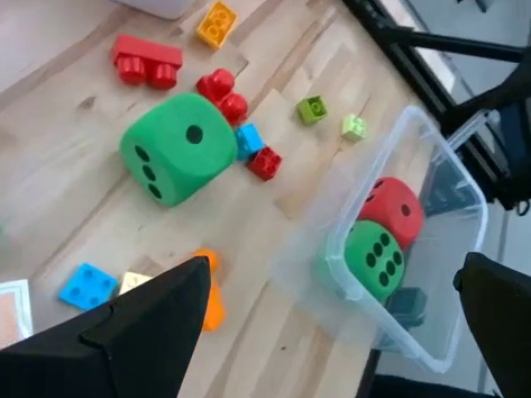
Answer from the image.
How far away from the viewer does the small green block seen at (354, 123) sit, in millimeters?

559 millimeters

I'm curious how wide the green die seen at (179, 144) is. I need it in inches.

3.9 inches

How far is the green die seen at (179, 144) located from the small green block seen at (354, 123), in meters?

0.319 meters

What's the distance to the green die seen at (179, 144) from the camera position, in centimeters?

31.1 centimeters

